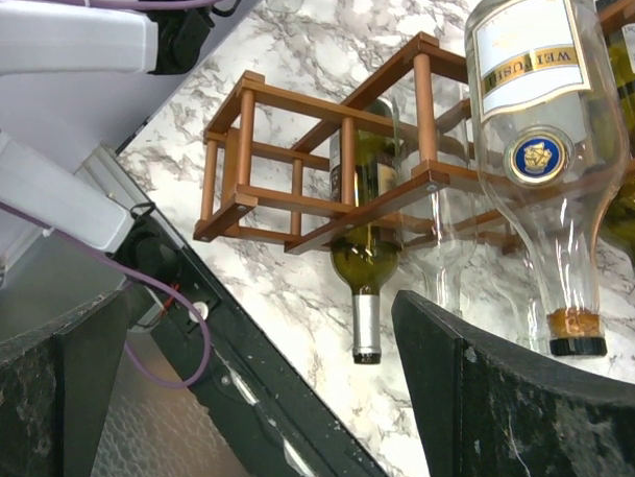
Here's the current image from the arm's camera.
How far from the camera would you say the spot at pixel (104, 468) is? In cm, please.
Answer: 58.6
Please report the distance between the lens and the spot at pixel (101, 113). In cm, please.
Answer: 73.6
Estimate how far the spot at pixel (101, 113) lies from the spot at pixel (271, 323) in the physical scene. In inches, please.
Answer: 18.5
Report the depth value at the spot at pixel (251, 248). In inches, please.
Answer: 24.6
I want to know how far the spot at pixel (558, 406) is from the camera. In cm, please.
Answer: 6.5
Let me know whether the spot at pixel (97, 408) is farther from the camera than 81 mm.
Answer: Yes.
